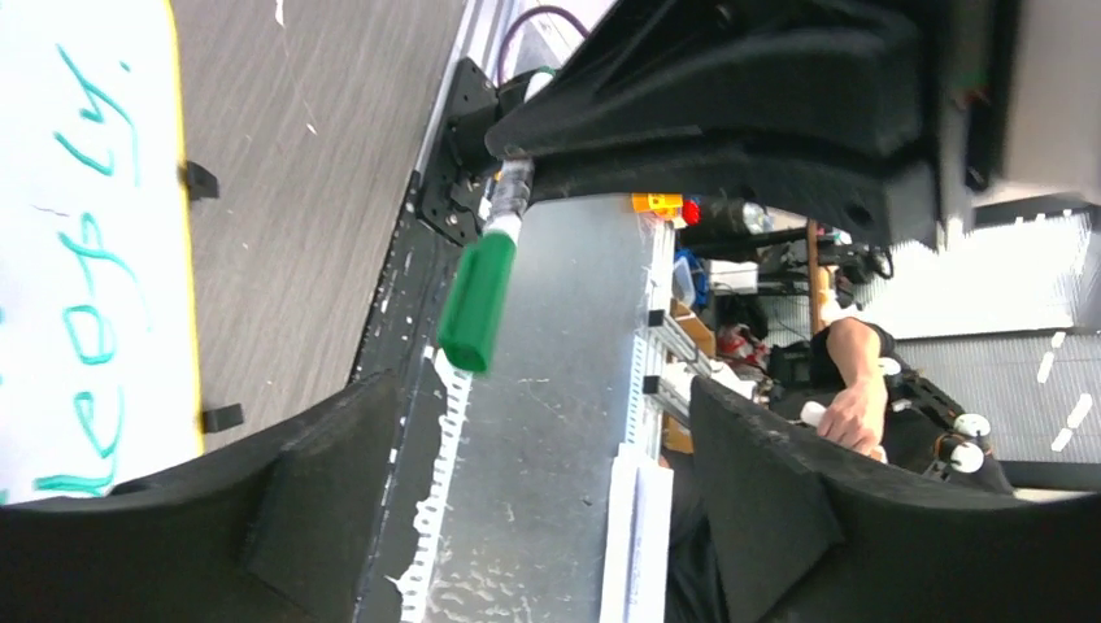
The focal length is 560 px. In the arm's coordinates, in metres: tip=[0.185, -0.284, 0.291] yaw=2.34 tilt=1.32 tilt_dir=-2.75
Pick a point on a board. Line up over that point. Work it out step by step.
Board: at (98, 292)
Where the gripper would land: (169, 413)
Offset right in the picture: about -0.049 m
Offset up in the picture: about 0.041 m
Picture right, in the arm's axes = (cos(yaw), sin(yaw)) = (cos(2.34), sin(2.34)) = (-0.696, 0.718)
Picture up, in the arm's axes = (-sin(yaw), cos(yaw)) = (-0.718, -0.696)
Move = offset right * picture right + offset up * picture up = -0.049 * (-0.696, 0.718) + 0.041 * (-0.718, -0.696) = (0.005, -0.064) m
Goal = tip + move = (0.185, -0.284) + (0.005, -0.064) = (0.190, -0.348) m
Length of the move = sqrt(0.005^2 + (-0.064)^2) = 0.064 m
Lined up before moving (within 0.02 m)? 0.064 >= 0.02, so no
